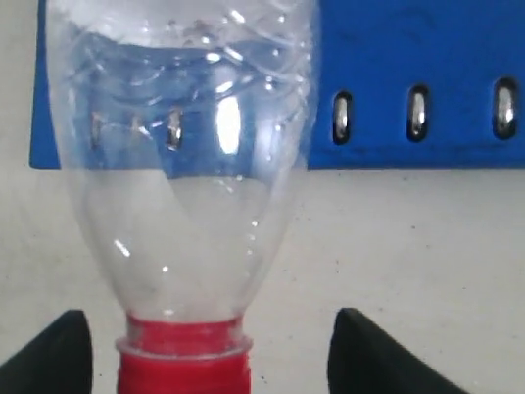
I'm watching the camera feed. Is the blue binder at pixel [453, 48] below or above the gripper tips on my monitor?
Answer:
above
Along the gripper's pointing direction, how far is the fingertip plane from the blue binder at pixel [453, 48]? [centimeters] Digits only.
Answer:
2.6
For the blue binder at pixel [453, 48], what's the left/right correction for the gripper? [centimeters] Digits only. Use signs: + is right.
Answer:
+6.1
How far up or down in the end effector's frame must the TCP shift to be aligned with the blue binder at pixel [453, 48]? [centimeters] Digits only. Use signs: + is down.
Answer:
-6.9
